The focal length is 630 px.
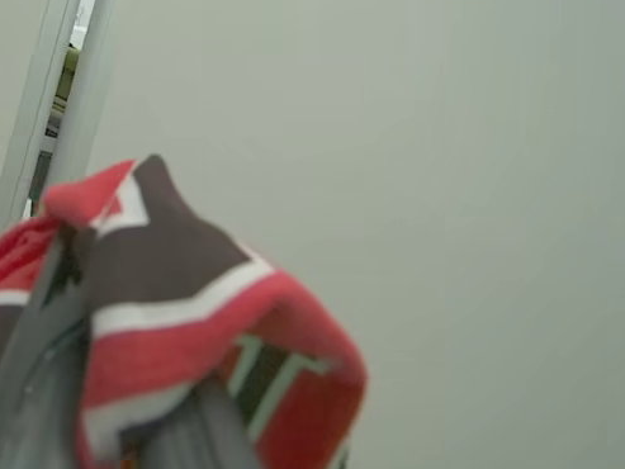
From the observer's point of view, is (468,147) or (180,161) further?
(468,147)

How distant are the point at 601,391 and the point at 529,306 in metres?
0.212

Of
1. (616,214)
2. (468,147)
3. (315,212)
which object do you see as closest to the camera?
(315,212)

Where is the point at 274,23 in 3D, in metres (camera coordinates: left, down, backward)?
(0.038, -0.225, -0.668)

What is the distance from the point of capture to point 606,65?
969 mm

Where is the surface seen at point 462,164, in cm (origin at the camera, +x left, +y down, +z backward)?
(-17.4, -8.8, -84.4)

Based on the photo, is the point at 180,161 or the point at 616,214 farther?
the point at 616,214

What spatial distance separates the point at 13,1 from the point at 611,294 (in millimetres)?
906

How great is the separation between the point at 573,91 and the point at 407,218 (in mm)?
312

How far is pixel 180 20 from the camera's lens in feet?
1.991

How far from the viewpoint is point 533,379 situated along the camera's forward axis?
3.194 ft

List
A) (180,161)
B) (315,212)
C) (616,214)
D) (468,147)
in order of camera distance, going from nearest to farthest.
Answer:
(180,161)
(315,212)
(468,147)
(616,214)

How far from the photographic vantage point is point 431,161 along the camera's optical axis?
817 millimetres

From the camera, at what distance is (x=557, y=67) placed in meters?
0.914

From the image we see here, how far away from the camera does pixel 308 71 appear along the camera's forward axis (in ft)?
2.301

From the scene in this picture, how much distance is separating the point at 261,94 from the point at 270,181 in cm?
9.5

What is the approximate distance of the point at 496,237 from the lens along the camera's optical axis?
89.5cm

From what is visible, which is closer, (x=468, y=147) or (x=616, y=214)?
(x=468, y=147)

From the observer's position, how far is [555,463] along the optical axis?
102.7 cm

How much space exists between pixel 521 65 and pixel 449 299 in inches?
12.19

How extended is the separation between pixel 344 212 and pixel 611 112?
0.453 metres

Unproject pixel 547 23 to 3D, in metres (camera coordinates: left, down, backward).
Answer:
(-0.291, -0.272, -0.893)

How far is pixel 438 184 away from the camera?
0.827 meters
